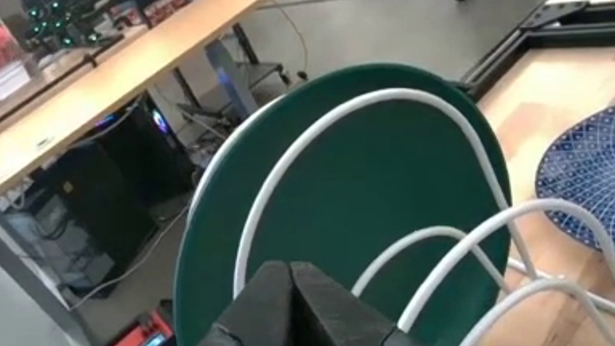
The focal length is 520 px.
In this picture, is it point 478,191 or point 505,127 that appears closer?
point 478,191

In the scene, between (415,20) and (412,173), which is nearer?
(412,173)

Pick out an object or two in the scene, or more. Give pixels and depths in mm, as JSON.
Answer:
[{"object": "green dish", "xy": [333, 221], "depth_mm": 301}]

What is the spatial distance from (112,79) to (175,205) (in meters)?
0.853

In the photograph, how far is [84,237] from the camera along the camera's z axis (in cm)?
214.3

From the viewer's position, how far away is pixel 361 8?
3.677 metres

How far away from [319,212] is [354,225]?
26 millimetres

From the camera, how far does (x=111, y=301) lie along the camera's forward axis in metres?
2.153

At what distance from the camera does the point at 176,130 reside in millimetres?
3084

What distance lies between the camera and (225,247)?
261 millimetres

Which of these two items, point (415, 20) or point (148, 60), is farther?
point (415, 20)

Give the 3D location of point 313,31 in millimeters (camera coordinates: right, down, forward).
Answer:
(26, -991, 3705)

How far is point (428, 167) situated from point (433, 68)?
7.935ft

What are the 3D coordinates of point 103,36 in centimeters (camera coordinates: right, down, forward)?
(-105.2, -70.6, 258.0)

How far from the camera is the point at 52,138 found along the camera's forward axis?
163.1 cm

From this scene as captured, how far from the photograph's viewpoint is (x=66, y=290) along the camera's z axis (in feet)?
7.443

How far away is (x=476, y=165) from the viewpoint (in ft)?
1.128

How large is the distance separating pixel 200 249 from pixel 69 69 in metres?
2.286
